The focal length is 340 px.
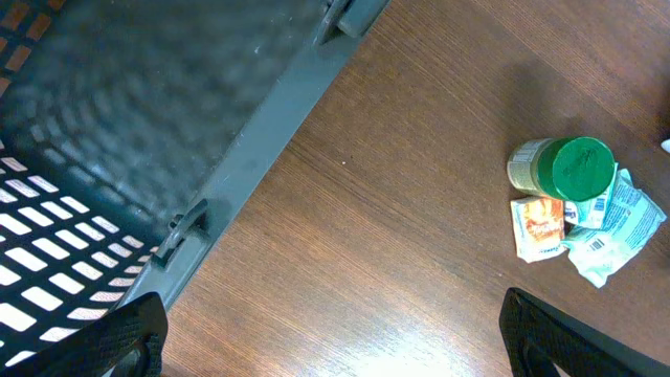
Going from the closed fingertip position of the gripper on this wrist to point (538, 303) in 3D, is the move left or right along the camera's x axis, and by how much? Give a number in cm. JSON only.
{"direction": "right", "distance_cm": 5.2}

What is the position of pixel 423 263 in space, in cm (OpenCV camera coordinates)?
(10.9, 9.3, 42.7)

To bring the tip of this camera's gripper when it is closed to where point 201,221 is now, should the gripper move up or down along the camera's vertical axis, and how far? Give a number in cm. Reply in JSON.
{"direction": "up", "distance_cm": 2.1}

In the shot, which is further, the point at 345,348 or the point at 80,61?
the point at 345,348

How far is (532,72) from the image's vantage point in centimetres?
41.0

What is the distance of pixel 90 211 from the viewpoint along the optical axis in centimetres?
34.5

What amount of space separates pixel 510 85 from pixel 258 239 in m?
0.358

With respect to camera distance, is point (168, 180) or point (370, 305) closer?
point (168, 180)

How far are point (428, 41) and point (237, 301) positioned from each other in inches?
15.29

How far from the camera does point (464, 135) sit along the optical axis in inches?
16.27

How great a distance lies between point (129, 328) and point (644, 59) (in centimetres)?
58.0

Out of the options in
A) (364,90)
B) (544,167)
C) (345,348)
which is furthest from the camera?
(345,348)

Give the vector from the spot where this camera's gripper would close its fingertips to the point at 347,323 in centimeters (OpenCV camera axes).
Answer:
(1.4, 13.5, 33.3)

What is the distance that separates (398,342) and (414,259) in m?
0.112

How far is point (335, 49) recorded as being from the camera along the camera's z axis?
13.4cm

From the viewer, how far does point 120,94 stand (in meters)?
0.354

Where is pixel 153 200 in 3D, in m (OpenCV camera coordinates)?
(-0.199, 0.012, 0.368)

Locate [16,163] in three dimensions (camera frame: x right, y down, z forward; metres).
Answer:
(-0.316, -0.025, 0.332)

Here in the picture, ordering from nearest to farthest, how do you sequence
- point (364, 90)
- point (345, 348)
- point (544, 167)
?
point (544, 167), point (364, 90), point (345, 348)

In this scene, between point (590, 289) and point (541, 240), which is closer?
point (541, 240)

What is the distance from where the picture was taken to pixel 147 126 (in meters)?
0.359

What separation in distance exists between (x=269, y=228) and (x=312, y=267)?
2.79 inches

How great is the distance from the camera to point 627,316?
17.76 inches

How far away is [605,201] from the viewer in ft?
1.267

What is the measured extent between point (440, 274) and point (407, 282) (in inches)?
1.67

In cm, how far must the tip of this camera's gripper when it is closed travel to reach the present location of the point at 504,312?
4.8

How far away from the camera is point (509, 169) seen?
0.413 metres
